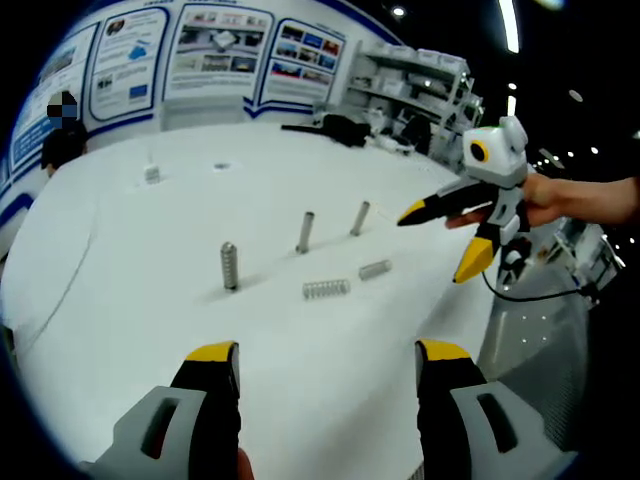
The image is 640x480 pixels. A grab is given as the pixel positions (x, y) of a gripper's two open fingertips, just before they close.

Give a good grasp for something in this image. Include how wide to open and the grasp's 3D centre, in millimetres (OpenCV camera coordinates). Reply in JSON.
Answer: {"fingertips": [[367, 260], [383, 280]], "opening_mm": 39, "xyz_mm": [70, 34, 280]}

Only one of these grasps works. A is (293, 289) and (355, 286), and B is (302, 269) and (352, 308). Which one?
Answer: A

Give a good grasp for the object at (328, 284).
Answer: [[287, 289], [360, 285]]

